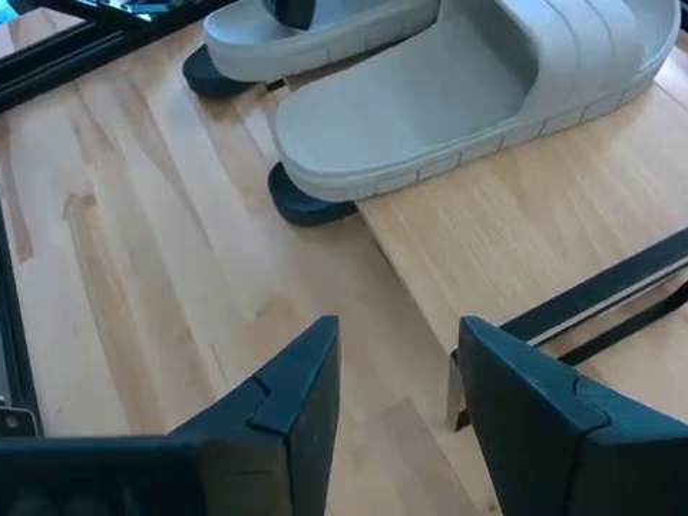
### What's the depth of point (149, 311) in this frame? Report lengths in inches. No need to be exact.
~17 inches.

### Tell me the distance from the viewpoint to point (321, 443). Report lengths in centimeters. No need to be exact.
~8 centimeters.

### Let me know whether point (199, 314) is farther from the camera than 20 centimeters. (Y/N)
Y.

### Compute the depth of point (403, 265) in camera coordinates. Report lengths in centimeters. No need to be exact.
~25 centimeters.

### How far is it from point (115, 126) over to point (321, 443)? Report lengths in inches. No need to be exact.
~23 inches.

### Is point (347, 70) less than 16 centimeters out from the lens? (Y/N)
N.

